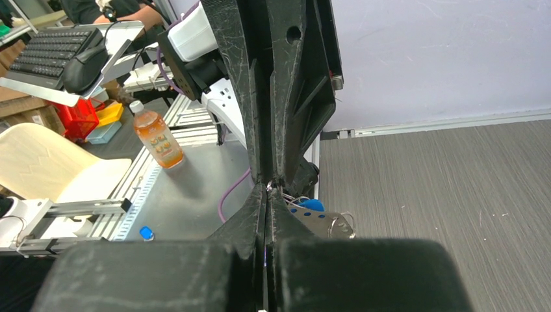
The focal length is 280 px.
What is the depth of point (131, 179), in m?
0.830
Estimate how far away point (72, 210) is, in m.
0.767
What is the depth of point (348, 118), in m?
0.801
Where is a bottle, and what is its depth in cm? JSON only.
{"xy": [152, 130], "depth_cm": 72.9}
